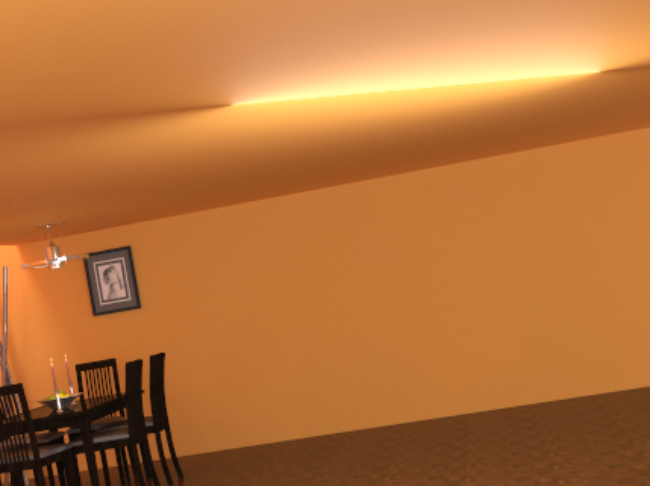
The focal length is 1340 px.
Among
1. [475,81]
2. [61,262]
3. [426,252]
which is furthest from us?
[426,252]

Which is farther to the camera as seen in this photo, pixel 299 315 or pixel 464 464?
pixel 299 315

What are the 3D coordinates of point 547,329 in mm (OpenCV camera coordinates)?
(1513, 596, 9304)

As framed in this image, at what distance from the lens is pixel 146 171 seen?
637 centimetres

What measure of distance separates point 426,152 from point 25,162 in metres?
3.33

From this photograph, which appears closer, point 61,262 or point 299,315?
point 61,262

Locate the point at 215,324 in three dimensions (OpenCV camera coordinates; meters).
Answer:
(-0.78, 0.58, 9.56)

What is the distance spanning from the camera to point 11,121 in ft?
13.8

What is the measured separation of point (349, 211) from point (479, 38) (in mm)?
5192

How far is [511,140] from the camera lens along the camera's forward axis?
828 centimetres

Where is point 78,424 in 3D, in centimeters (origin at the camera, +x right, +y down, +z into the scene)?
(-139, 102, 742)

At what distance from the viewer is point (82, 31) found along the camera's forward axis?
3.13 m

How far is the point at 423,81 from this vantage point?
5015 millimetres

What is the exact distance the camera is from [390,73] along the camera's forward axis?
4.68 m

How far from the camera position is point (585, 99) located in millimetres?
6690

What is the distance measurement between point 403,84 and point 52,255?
394 centimetres

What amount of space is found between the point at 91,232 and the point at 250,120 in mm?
4684

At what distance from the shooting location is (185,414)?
9580 mm

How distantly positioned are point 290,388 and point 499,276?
5.40 ft

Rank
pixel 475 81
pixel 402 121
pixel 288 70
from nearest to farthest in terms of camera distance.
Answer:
1. pixel 288 70
2. pixel 475 81
3. pixel 402 121

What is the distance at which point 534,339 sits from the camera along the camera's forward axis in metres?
9.31

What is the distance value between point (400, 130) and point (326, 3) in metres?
3.28

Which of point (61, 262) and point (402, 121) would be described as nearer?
point (402, 121)
